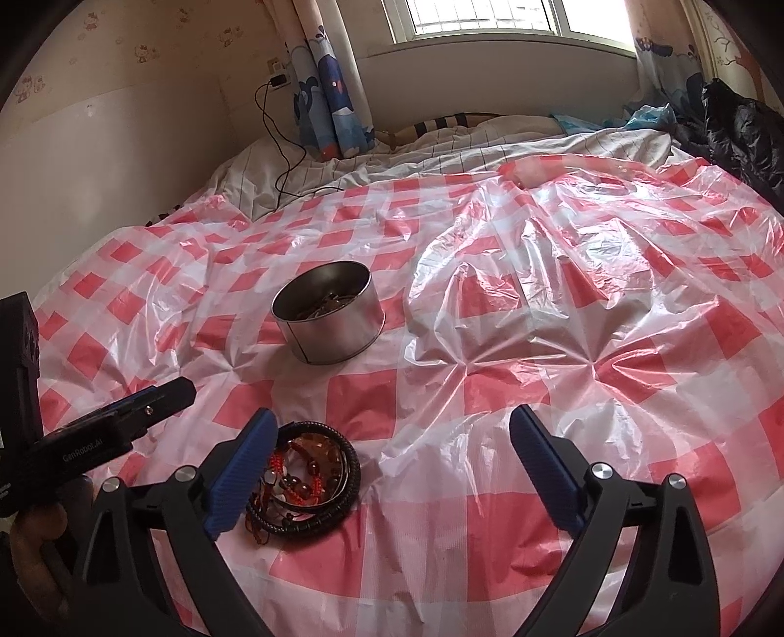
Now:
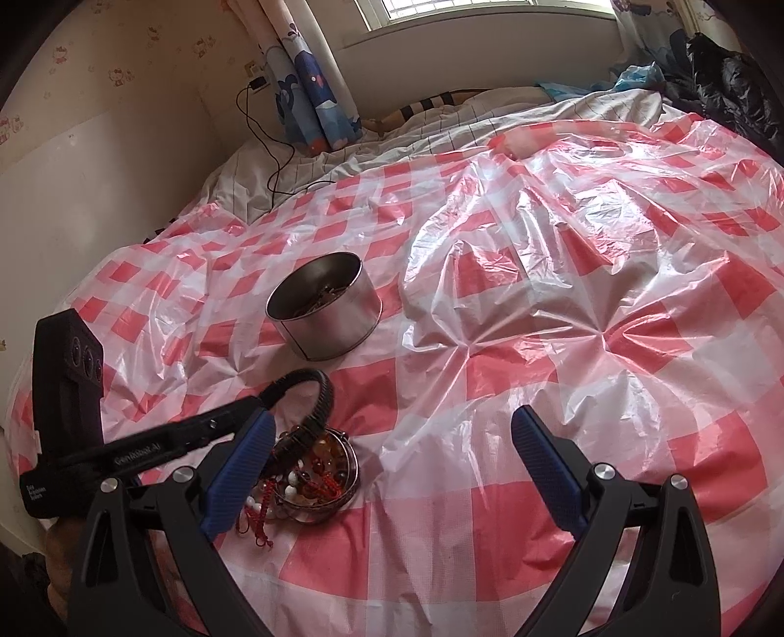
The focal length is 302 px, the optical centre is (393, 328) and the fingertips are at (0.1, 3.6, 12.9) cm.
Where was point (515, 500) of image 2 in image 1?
[507, 509]
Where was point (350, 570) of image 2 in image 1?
[343, 568]
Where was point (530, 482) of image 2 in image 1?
[521, 492]
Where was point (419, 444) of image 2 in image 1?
[417, 453]
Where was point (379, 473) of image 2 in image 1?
[377, 477]
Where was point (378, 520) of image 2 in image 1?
[373, 522]
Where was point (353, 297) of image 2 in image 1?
[359, 307]
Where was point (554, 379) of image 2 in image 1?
[547, 401]
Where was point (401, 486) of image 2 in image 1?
[398, 490]
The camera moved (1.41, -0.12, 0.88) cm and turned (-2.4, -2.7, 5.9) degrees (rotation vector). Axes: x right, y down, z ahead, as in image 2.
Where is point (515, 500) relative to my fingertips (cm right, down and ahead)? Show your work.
In image 1: (507, 509)
Lens distortion: too large to triangulate
Depth: about 11.1 cm
Right of the camera: about 5.5 cm
Down from the camera: about 7.7 cm
Offset = (right, down, depth) - fingertips = (5.5, 7.7, 11.1) - (0.1, 3.6, 12.9) = (5.4, 4.1, -1.8) cm
Between the fingers? no
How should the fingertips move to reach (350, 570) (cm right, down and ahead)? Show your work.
In image 1: (343, 568)
Lens distortion: too large to triangulate
Depth: about 11.5 cm
Right of the camera: about -2.2 cm
Down from the camera: about 12.2 cm
Offset = (right, down, depth) - fingertips = (-2.2, 12.2, 11.5) - (0.1, 3.6, 12.9) = (-2.3, 8.6, -1.4) cm
Between the fingers? no
